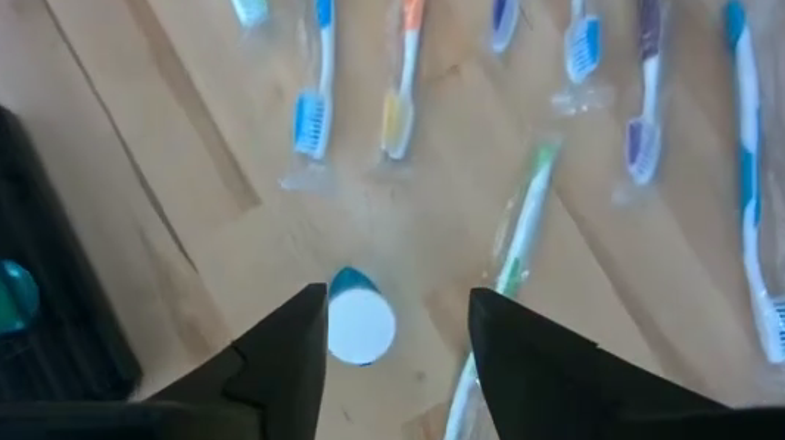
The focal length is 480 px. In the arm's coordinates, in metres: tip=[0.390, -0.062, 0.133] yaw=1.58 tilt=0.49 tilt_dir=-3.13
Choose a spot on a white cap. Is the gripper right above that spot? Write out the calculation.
White cap: pixel (363, 325)
Spot straight below the gripper: (385, 301)
Error right in the picture ≈ -0.008 m
Error up in the picture ≈ -0.009 m
Picture right, in the arm's axes = (cos(yaw), sin(yaw)) = (cos(1.58), sin(1.58)) = (-0.009, 1.000)
Picture up, in the arm's axes = (-sin(yaw), cos(yaw)) = (-1.000, -0.009)
Move = error right · picture right + error up · picture up = -0.008 · (-0.009, 1.000) + (-0.009) · (-1.000, -0.009) = (0.009, -0.008) m
Goal = tip + move = (0.390, -0.062) + (0.009, -0.008) = (0.399, -0.070) m
Length of the move = √(0.009² + (-0.008)²) = 0.012 m
Lined up (within 0.02 m)? 0.012 < 0.02, so yes
